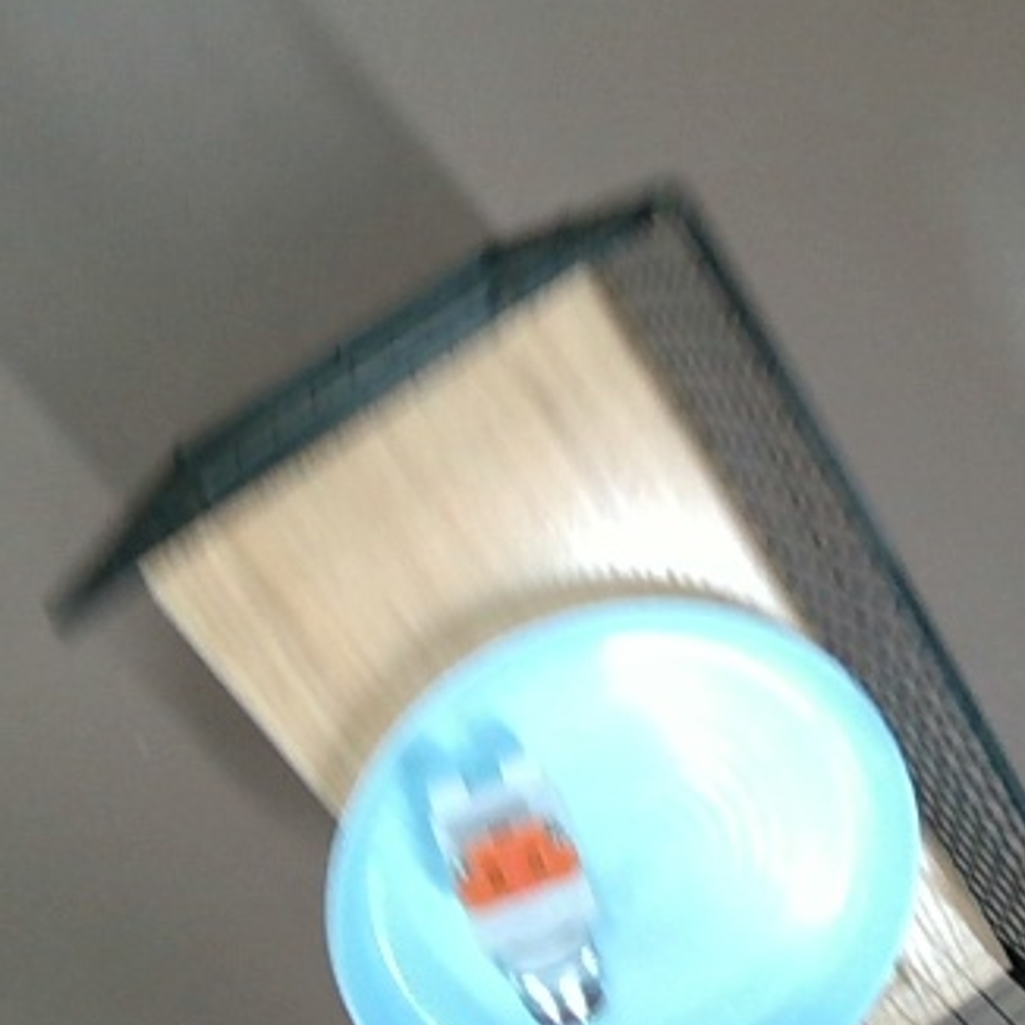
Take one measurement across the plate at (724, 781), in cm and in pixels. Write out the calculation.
Actual span ≈ 18.1 cm
Edge pixels: (328, 881), (913, 881)
Apparent span = 913 - 328 = 585 px
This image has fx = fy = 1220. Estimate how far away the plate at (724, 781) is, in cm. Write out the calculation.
Distance = focal length * actual span / apparent span = 1220 * 18.1 / 585 = 37.7 cm
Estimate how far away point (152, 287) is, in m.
0.452
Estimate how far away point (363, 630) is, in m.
0.351
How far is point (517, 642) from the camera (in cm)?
35.3
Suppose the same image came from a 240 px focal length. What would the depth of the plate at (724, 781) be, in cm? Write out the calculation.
Distance = focal length * actual span / apparent span = 240 * 18.1 / 585 = 7.4 cm
